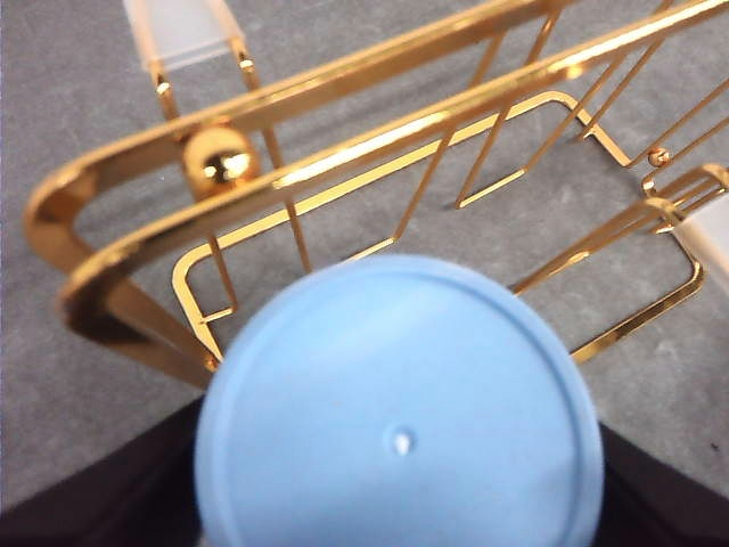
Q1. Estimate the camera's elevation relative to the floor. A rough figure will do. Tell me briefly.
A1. The camera is at 23 cm.

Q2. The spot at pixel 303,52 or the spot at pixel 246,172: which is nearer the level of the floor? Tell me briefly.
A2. The spot at pixel 303,52 is lower.

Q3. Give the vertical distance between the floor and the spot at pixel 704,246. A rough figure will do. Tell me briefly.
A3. It's 14 cm up.

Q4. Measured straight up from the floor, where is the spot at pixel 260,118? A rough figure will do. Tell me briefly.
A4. Its height is 17 cm.

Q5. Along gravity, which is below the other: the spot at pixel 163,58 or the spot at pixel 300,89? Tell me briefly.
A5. It's the spot at pixel 163,58.

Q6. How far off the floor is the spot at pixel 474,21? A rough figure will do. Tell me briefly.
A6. Its height is 16 cm.

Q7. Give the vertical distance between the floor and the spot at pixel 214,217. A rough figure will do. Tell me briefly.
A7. Its height is 16 cm.

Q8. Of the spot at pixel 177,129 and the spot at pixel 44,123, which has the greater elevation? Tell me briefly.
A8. The spot at pixel 177,129 is higher.

